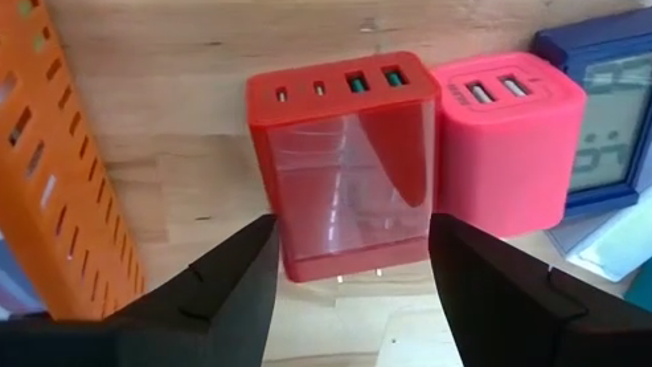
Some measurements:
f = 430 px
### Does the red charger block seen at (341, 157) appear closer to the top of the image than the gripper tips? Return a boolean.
True

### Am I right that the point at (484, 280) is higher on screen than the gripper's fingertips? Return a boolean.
False

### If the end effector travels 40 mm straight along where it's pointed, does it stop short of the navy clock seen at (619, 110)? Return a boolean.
False

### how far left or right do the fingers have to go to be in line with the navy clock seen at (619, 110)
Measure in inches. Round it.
Right 3 in

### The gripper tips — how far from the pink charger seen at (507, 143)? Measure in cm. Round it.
~4 cm

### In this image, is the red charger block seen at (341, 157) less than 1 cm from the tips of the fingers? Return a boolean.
False

